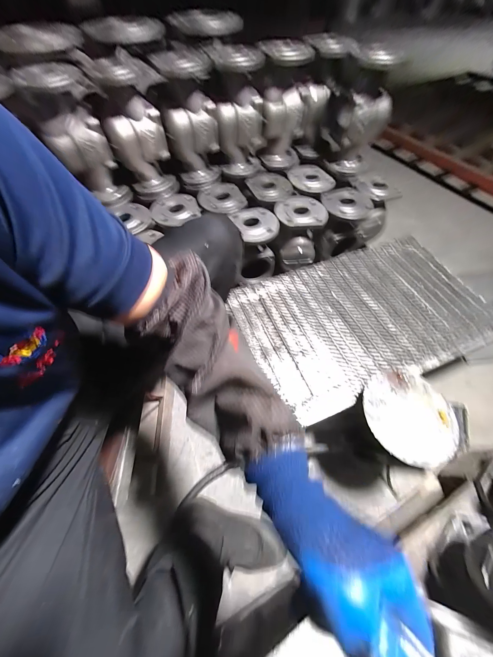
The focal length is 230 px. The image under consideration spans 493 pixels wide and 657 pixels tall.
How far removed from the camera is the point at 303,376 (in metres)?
0.528

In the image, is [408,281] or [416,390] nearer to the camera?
[416,390]

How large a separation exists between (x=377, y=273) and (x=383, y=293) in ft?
0.234

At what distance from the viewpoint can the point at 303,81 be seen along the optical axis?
26.91 inches

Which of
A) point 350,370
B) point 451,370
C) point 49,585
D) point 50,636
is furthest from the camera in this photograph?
point 451,370

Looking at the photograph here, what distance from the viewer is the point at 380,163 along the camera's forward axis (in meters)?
1.083

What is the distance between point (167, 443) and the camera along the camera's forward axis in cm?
62.7

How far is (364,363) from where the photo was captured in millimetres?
542

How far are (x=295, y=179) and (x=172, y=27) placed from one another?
515 mm

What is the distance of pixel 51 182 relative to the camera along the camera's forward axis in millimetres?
139

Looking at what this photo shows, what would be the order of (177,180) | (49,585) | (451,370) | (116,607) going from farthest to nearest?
(177,180) > (451,370) > (116,607) > (49,585)

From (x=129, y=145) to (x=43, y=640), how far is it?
902 millimetres

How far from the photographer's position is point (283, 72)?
64.6 centimetres

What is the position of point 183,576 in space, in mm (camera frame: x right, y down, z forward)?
(-94, 372, 347)

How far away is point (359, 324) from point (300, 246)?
1.059 ft

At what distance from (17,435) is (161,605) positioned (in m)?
0.308

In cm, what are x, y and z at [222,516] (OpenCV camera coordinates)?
(-5.3, 42.0, 51.6)

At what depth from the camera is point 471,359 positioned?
0.730 meters

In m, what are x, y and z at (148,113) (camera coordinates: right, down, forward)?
(-0.256, -0.564, 0.605)

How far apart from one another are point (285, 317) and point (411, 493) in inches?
20.80

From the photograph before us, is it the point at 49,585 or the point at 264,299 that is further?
the point at 264,299

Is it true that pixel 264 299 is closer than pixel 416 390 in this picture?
No

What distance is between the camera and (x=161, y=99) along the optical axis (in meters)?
0.661
